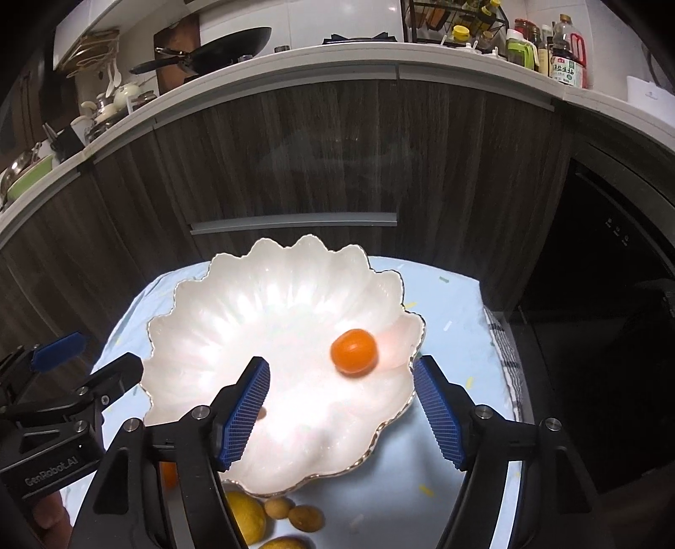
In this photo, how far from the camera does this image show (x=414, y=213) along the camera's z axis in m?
0.561

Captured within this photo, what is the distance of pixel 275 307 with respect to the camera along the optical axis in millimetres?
318

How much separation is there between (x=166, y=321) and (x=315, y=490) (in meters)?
0.235

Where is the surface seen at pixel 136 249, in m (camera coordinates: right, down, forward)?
(-0.756, -0.156, 0.734)

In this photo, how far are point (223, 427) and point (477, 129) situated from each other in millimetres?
582

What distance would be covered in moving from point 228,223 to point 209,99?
335 millimetres

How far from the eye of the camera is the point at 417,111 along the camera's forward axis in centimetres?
39.7

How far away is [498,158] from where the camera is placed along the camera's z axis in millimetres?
427

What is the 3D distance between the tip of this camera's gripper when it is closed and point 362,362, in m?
0.103

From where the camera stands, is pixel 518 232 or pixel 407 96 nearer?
pixel 407 96

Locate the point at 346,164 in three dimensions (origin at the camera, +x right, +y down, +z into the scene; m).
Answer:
(0.012, -0.266, 0.500)

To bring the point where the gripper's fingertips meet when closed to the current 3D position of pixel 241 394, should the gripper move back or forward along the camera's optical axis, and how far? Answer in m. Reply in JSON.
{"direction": "back", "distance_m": 0.045}

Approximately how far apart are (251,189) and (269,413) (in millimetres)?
514

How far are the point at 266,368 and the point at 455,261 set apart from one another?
0.637 metres

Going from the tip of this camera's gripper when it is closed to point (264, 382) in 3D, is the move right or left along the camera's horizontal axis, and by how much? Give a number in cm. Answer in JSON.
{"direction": "left", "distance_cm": 3.5}

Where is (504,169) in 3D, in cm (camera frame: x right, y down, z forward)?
(35.7, -26.7, 44.0)

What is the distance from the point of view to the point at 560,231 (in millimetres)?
431

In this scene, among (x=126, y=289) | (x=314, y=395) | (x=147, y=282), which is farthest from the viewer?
(x=147, y=282)

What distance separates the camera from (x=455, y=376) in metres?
0.233

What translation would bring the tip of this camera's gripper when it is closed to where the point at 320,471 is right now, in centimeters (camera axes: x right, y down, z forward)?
(-1.5, 8.4, 1.6)

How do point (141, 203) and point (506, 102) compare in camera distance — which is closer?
point (506, 102)

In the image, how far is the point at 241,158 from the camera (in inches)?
19.81

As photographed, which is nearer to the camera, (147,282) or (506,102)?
(506,102)

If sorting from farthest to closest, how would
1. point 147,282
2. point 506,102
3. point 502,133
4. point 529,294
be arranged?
point 147,282
point 529,294
point 502,133
point 506,102

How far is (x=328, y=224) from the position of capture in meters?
0.606

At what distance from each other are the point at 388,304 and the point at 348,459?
151mm

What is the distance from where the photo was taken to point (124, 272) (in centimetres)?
73.3
